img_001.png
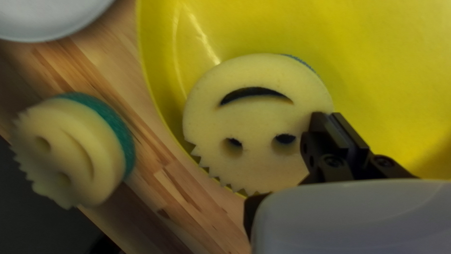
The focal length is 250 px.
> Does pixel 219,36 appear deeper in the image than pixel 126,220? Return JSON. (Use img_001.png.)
{"answer": false}
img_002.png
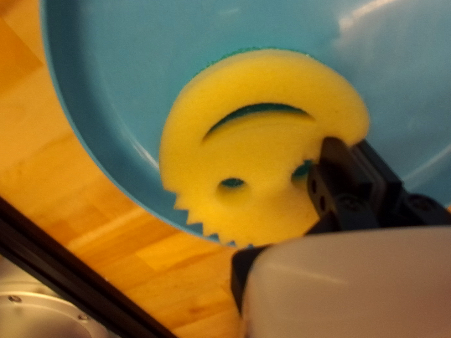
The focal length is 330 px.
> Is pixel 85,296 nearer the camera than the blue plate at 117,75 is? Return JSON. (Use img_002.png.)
{"answer": false}
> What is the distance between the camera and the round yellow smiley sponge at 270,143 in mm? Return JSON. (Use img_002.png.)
{"answer_mm": 152}
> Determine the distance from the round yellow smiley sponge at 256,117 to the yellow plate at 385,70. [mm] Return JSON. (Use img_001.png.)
{"answer_mm": 98}
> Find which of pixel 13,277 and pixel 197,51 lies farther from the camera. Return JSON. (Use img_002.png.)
{"answer": "pixel 13,277"}
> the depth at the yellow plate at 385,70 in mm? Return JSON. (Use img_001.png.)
{"answer_mm": 173}
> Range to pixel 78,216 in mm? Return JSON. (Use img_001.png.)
{"answer_mm": 370}
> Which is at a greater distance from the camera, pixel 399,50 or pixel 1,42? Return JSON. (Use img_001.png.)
{"answer": "pixel 1,42"}
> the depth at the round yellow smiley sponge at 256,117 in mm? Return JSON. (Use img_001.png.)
{"answer_mm": 159}
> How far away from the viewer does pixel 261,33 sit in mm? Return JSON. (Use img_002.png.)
{"answer_mm": 162}
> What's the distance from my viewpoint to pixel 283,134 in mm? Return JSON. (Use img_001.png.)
{"answer_mm": 174}
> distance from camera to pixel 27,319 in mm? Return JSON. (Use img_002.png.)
{"answer_mm": 251}
